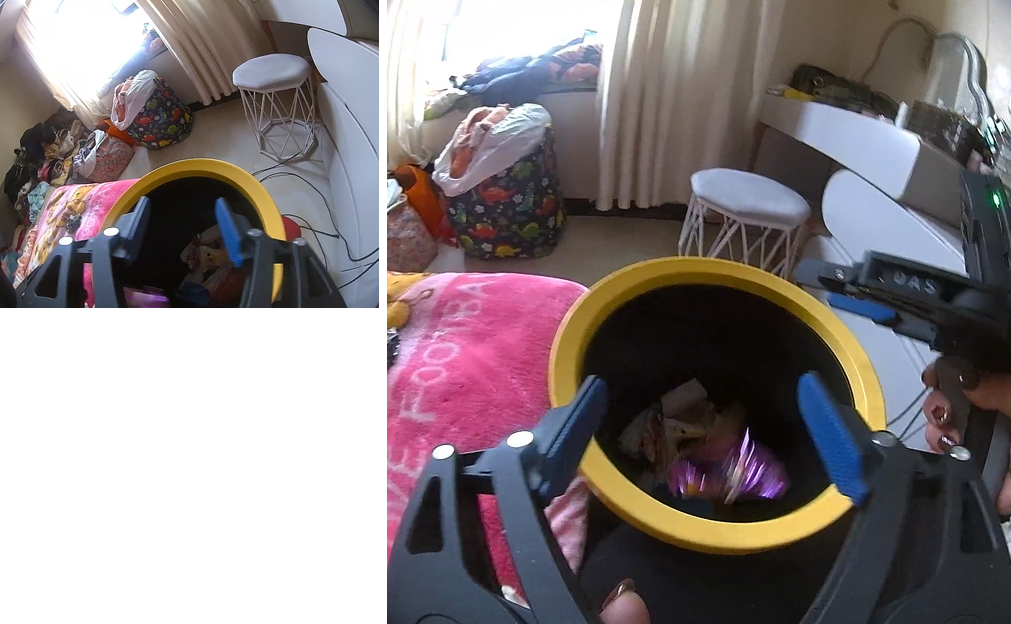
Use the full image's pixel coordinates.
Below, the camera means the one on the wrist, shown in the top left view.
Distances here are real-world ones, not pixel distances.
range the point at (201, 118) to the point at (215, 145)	40 cm.
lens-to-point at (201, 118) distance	137 cm.
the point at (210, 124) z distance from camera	124 cm.
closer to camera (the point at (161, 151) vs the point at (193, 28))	The point at (193, 28).
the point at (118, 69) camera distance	130 cm.
